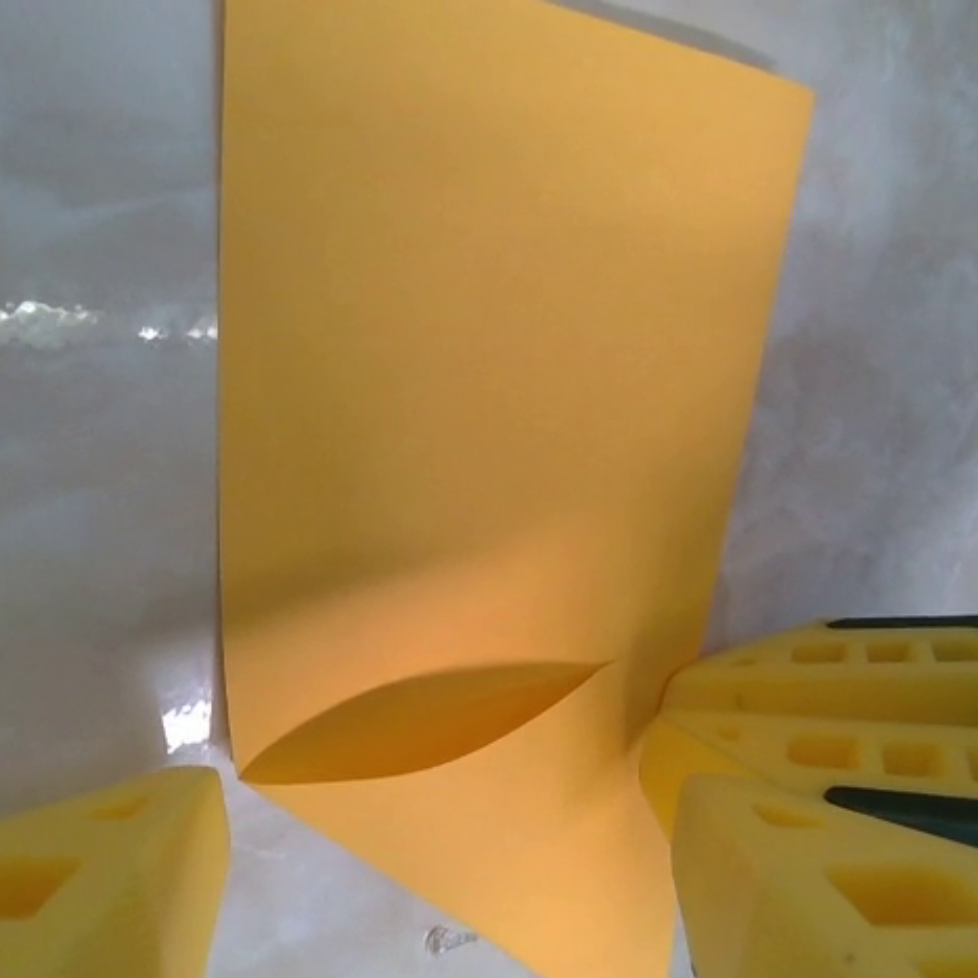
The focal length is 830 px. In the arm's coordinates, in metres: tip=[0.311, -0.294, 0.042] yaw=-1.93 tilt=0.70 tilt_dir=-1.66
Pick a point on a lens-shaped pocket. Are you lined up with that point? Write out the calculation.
Lens-shaped pocket: at (417, 721)
Going straight down, the gripper lands at: (334, 717)
Gap right in the image ≈ 0.013 m
Gap up in the image ≈ -0.005 m
Image right, in the arm's axes = (cos(yaw), sin(yaw)) = (cos(-1.93), sin(-1.93)) = (-0.352, -0.936)
Image up, in the arm's axes = (-sin(yaw), cos(yaw)) = (0.936, -0.352)
Move = gap right × image right + gap up × image up = 0.013 × (-0.352, -0.936) + (-0.005) × (0.936, -0.352) = (-0.009, -0.010) m
Goal = tip + move = (0.311, -0.294) + (-0.009, -0.010) = (0.302, -0.304) m
Length of the move = √((-0.009)² + (-0.010)²) = 0.013 m
Lined up (within 0.02 m)? 0.013 < 0.02, so yes
